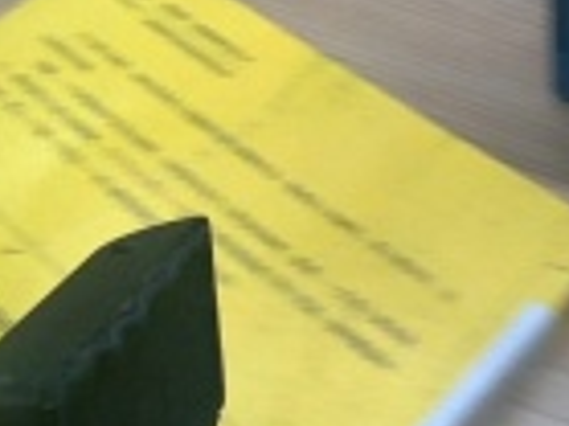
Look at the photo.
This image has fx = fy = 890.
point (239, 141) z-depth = 0.189m
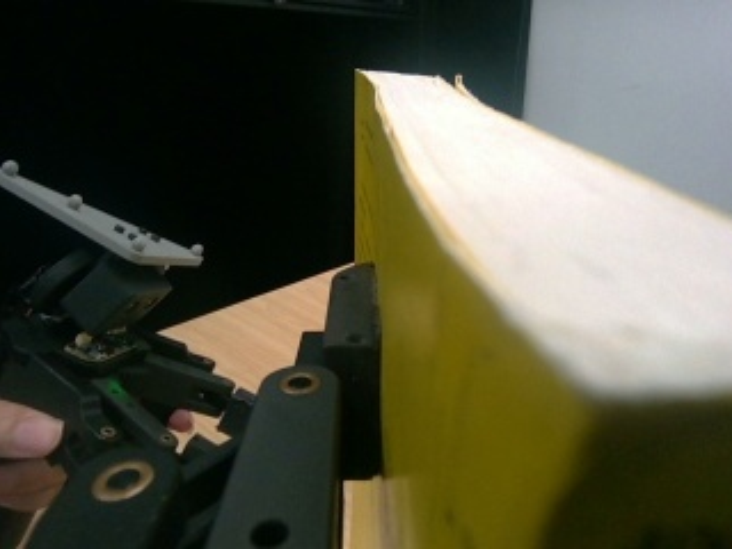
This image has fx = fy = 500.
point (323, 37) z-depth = 1.397m
